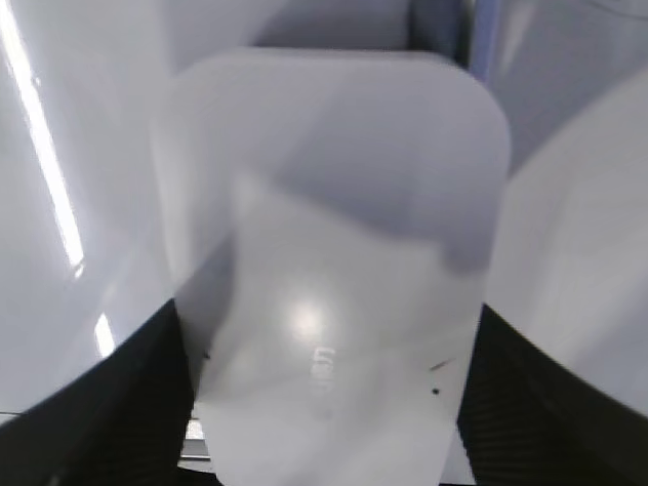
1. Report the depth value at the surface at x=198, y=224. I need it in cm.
Approx. 9.4 cm.
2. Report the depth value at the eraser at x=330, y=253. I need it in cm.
Approx. 9.4 cm.
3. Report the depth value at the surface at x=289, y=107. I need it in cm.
Approx. 8.3 cm.
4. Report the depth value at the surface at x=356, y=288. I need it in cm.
Approx. 9.7 cm.
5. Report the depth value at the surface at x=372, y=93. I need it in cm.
Approx. 8.1 cm.
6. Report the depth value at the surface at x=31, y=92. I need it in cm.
Approx. 12.5 cm.
